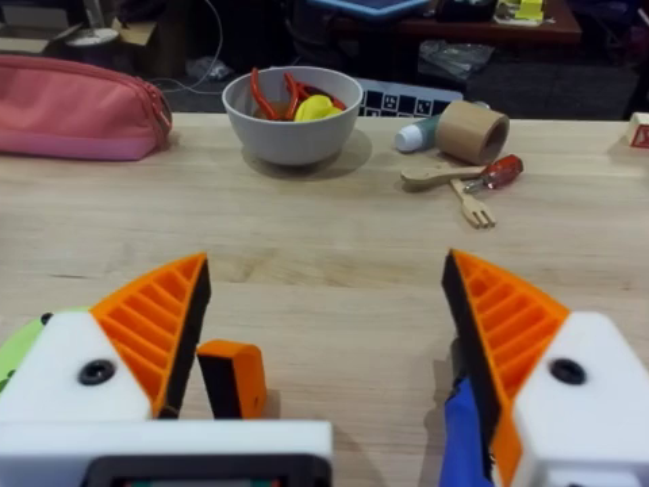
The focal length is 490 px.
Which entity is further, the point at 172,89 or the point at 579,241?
the point at 172,89

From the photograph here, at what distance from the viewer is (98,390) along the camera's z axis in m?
0.12

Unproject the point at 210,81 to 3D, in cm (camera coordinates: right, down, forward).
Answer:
(-72.0, -101.9, 309.6)

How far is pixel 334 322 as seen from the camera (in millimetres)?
374

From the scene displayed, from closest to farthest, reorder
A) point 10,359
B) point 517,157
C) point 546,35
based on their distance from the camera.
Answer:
point 10,359
point 517,157
point 546,35

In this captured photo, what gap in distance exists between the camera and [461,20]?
1.31 metres

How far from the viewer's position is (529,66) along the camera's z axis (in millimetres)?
3148

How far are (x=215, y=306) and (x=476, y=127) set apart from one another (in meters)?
0.32

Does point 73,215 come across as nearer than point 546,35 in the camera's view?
Yes

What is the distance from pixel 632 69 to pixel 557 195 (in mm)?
3203

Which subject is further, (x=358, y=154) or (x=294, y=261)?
(x=358, y=154)

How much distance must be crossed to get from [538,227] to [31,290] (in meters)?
0.45

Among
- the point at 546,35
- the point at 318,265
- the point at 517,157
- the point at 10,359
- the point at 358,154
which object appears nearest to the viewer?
the point at 10,359

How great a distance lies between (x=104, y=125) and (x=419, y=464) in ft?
1.53

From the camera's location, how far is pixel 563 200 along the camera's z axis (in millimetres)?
497

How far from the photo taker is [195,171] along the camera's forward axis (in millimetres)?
542

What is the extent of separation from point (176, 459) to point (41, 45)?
11.566 ft

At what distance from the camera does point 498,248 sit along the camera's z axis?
441 mm

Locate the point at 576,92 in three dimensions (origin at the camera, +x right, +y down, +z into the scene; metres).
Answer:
(1.446, -0.866, 2.832)

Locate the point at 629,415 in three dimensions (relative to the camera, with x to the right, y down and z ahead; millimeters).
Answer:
(66, 37, 108)

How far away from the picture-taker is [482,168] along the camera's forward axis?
20.71 inches

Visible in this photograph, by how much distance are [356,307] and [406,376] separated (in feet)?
0.23

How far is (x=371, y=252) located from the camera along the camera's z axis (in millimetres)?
436
